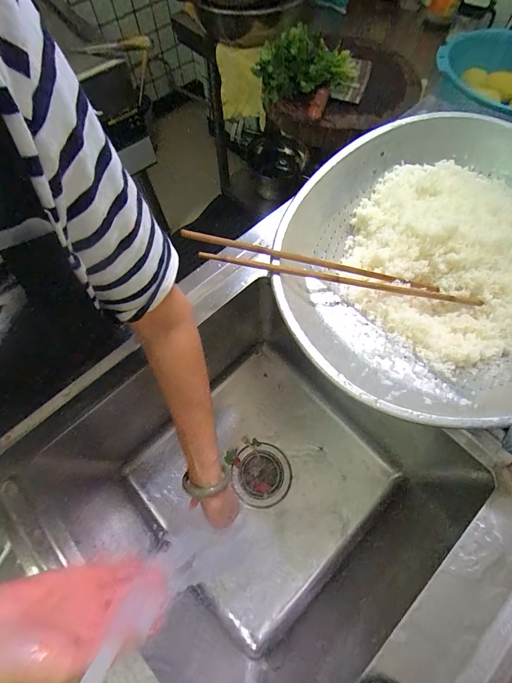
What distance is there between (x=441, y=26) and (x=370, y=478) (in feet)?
4.473

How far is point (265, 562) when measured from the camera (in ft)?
1.853

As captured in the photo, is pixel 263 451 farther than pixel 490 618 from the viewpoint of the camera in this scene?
Yes

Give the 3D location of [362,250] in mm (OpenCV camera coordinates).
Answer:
(174, -149, 528)

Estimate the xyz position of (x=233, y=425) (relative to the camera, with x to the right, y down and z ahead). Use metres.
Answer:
(-0.046, 0.171, 0.653)

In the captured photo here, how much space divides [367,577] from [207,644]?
0.265 metres

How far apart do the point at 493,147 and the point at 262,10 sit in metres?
0.610

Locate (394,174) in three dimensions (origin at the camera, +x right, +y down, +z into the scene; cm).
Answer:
(24.2, -29.2, 56.2)

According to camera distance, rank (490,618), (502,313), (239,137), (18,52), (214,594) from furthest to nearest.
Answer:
(239,137) > (214,594) > (502,313) > (490,618) > (18,52)

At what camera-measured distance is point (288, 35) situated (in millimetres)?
721

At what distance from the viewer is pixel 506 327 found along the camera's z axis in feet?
1.537

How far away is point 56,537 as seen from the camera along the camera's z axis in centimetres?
35.7

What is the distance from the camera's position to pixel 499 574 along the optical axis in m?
0.342

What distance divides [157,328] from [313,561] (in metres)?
0.496

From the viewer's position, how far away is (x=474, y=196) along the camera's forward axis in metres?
0.537

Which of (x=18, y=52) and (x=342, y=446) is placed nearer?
(x=18, y=52)

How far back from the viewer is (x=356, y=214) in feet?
1.796

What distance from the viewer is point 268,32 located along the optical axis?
767 mm

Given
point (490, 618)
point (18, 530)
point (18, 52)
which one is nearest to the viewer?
point (18, 52)

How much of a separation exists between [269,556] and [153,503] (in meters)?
0.230

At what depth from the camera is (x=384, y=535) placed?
55.3 centimetres

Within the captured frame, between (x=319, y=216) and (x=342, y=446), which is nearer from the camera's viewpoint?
(x=319, y=216)

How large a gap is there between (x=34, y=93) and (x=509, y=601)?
56.0 cm
